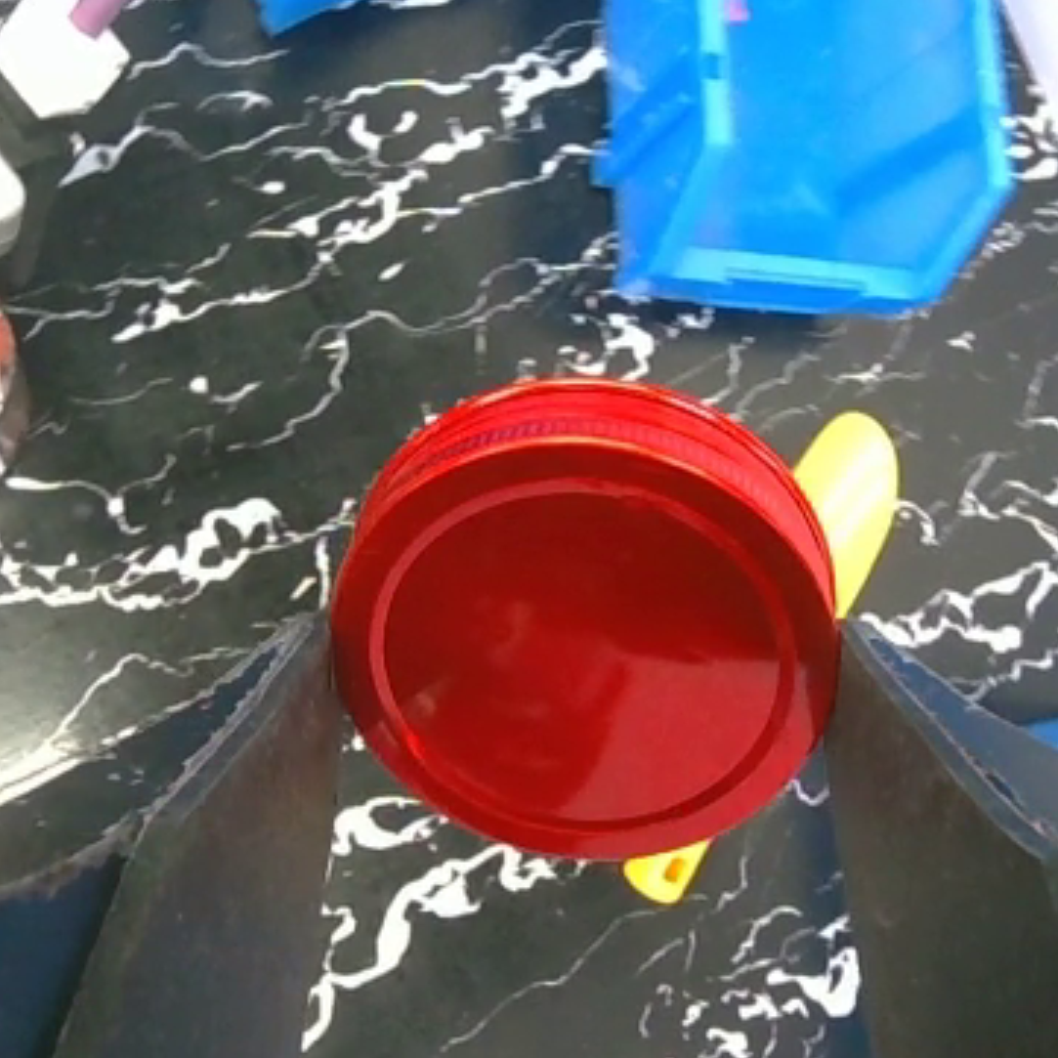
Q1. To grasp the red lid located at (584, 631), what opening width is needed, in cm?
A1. about 6.0 centimeters

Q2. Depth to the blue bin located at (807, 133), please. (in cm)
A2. about 59.0 centimeters

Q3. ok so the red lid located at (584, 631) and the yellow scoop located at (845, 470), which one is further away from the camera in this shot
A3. the yellow scoop

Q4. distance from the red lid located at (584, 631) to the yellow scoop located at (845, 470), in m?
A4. about 0.389 meters

